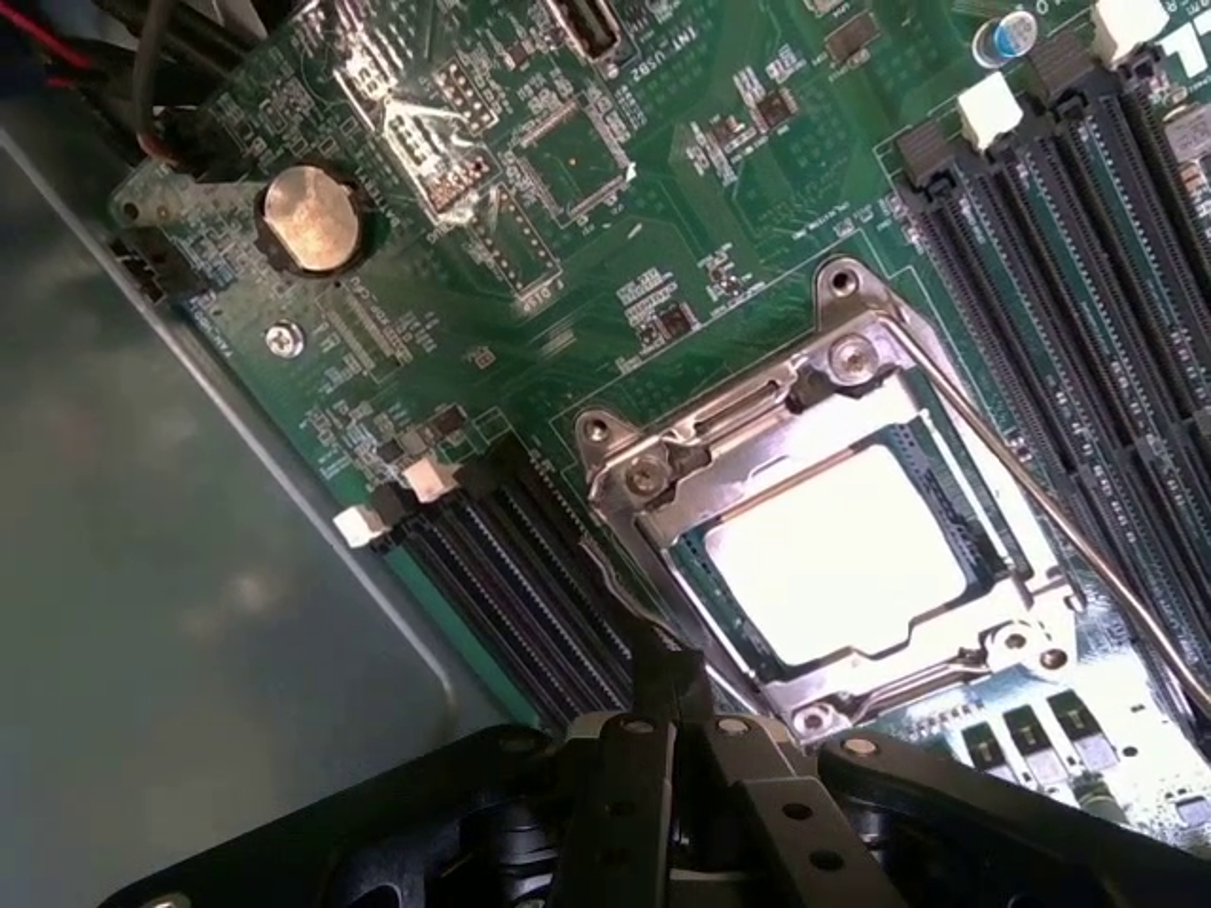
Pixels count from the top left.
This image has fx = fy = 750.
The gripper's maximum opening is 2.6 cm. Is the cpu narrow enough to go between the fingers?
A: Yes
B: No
B
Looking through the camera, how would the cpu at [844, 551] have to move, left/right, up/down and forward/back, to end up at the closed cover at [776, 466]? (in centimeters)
Left 1.5 cm, up 1.7 cm, back 0.4 cm.
